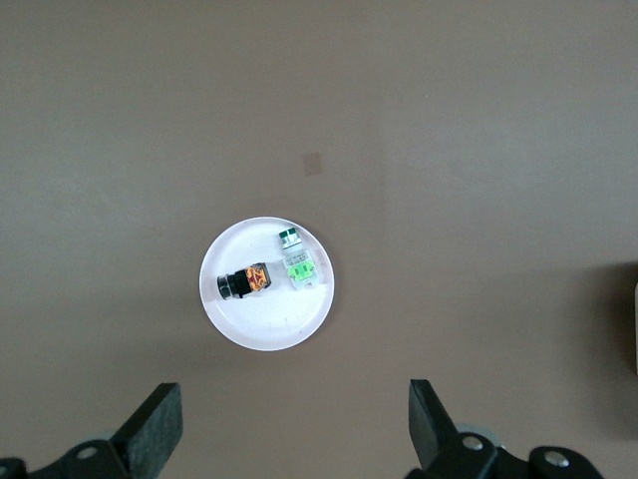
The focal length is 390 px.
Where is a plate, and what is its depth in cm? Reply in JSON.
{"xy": [273, 318], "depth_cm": 54.7}
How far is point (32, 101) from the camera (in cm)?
53.7
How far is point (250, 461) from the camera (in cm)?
56.2
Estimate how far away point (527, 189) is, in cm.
53.0
